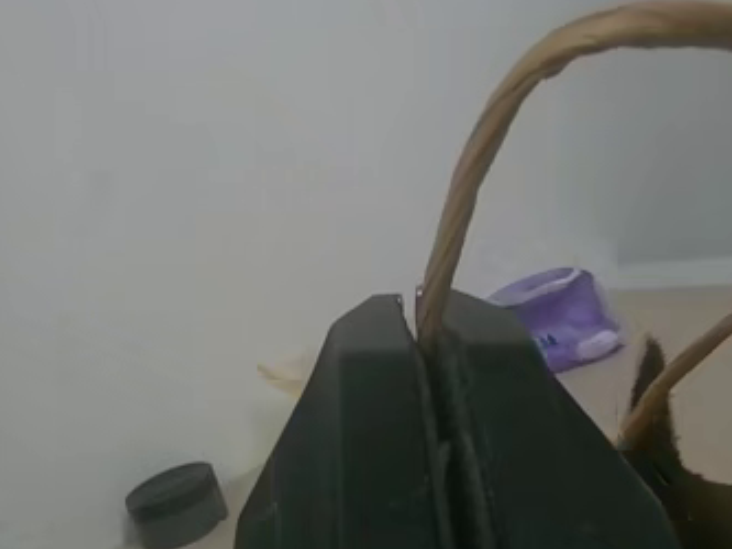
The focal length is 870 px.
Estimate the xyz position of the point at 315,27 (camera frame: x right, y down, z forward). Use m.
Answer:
(-0.046, -0.224, 0.782)

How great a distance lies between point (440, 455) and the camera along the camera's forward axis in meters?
0.067

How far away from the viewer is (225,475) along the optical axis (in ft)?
2.268

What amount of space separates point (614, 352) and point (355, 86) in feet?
1.085

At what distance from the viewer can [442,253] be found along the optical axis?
89mm

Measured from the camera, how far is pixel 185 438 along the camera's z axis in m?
0.675

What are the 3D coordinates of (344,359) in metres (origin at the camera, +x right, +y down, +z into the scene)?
(-0.002, 0.007, 0.076)

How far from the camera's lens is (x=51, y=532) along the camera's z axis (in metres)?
0.611

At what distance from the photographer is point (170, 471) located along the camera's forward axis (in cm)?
64.2

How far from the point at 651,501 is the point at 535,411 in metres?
0.011

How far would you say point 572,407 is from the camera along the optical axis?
0.233ft

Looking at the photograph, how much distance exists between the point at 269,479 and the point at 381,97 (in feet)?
2.498

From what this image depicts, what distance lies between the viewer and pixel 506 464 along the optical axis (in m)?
0.064

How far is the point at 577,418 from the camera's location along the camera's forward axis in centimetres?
7.0

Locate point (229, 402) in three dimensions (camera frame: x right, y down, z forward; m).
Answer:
(-0.111, 0.105, 0.699)
